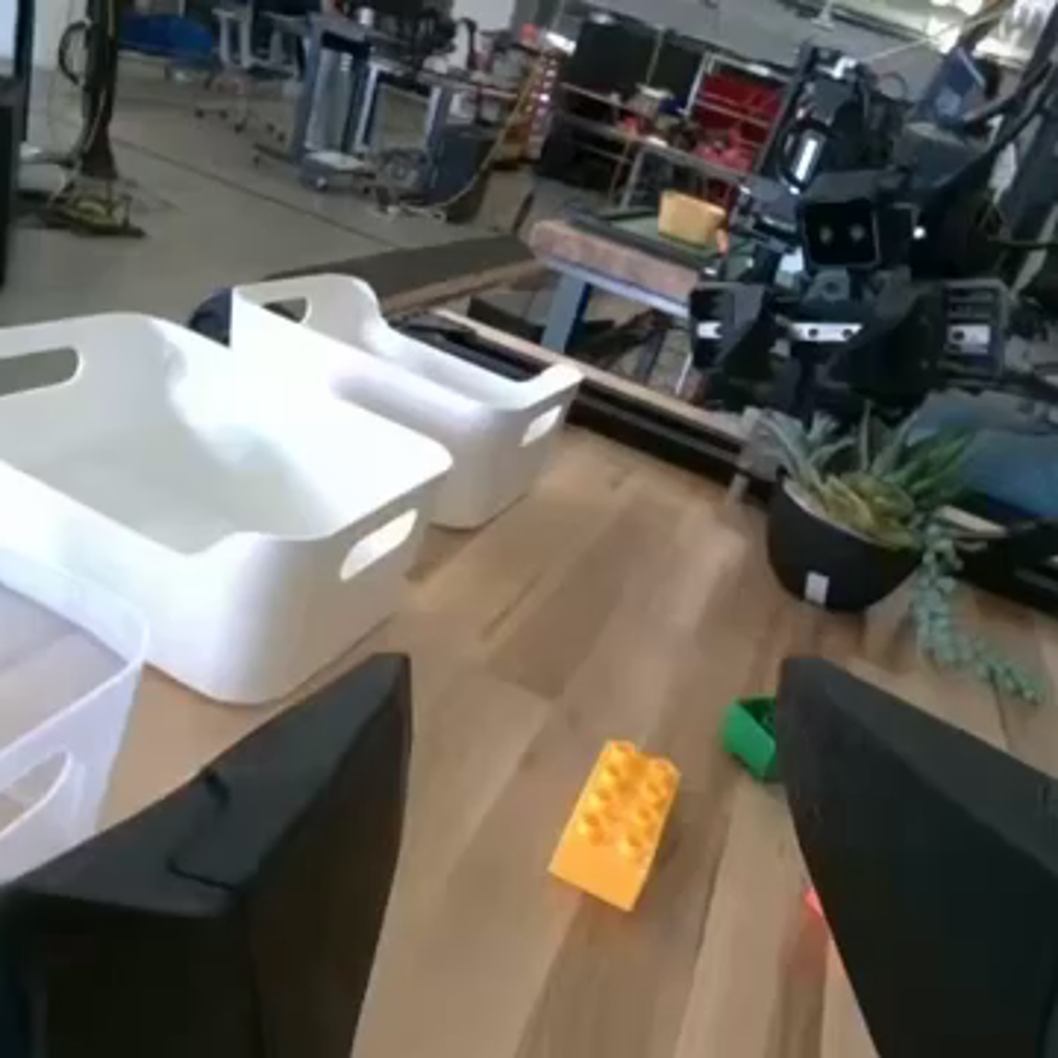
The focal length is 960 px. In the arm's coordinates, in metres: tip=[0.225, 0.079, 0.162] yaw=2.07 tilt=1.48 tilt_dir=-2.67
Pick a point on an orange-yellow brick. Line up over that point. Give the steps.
Orange-yellow brick: at (612, 836)
Spot straight below the gripper: below the picture
Gap right in the picture ≈ 0.064 m
Gap up in the picture ≈ 0.162 m
Picture right, in the arm's axes = (cos(yaw), sin(yaw)) = (cos(2.07), sin(2.07)) = (-0.479, 0.878)
Picture up, in the arm's axes = (-sin(yaw), cos(yaw)) = (-0.878, -0.479)
Move = gap right * picture right + gap up * picture up = 0.064 * (-0.479, 0.878) + 0.162 * (-0.878, -0.479) = (-0.173, -0.021) m
New position = tip + move = (0.225, 0.079) + (-0.173, -0.021) = (0.052, 0.058) m
Distance to move = sqrt((-0.173)^2 + (-0.021)^2) = 0.174 m
Lined up already (within 0.02 m)? 0.174 >= 0.02, so no
